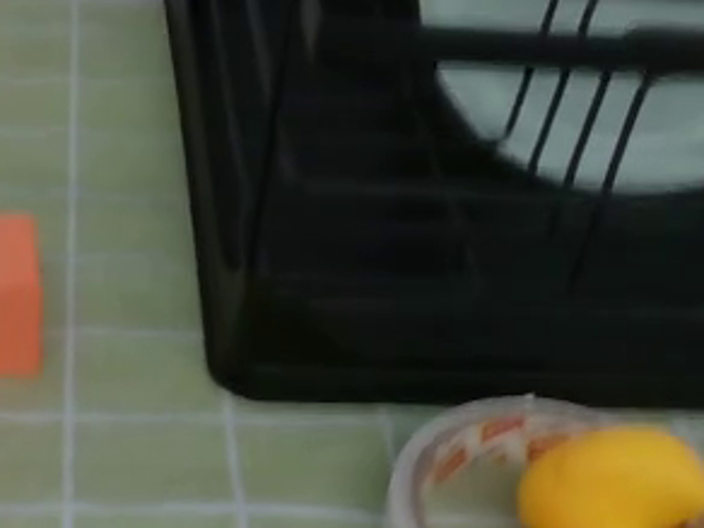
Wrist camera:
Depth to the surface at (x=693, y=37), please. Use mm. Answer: 412 mm.
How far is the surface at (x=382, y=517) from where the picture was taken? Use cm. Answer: 43.2 cm.
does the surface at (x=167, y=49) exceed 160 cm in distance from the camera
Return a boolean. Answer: False
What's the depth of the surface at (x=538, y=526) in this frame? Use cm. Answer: 41.4 cm.
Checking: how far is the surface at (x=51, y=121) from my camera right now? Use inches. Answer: 23.4 in.
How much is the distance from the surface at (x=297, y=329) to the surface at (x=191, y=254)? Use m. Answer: 0.088 m.
